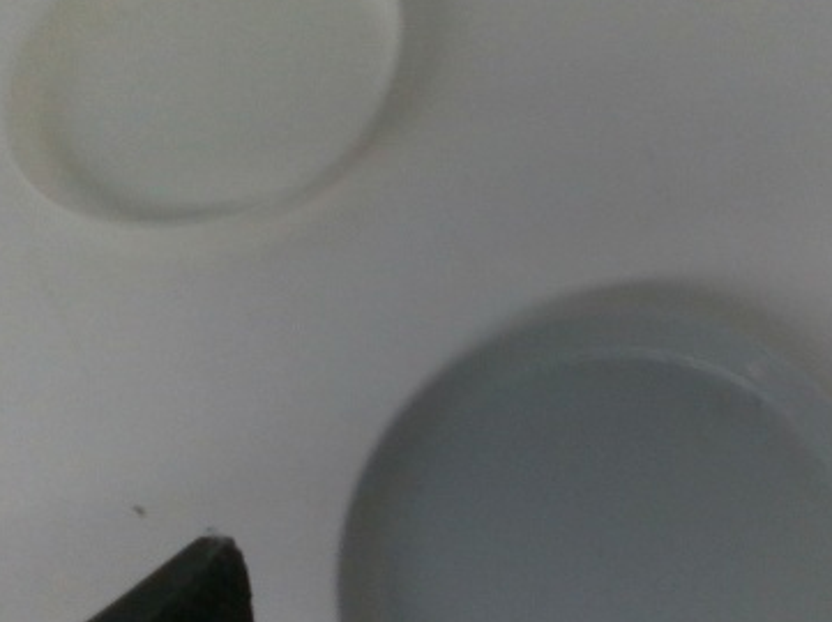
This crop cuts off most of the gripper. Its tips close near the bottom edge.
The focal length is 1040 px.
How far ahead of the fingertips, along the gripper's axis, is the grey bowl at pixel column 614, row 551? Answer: around 8.3 inches
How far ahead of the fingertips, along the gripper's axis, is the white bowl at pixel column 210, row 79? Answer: around 15.4 inches
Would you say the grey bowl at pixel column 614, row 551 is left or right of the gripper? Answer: right
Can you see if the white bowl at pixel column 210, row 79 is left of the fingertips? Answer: yes
